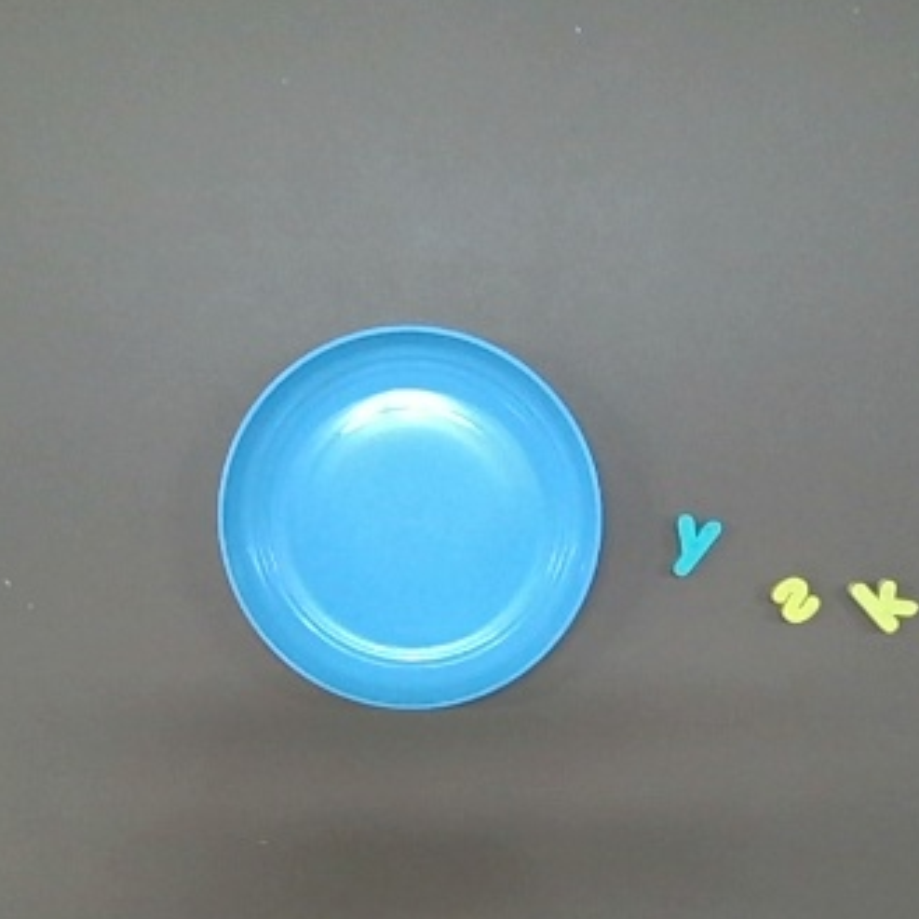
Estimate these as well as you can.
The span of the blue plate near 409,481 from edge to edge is eight inches.
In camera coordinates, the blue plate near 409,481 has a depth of twenty-two inches.
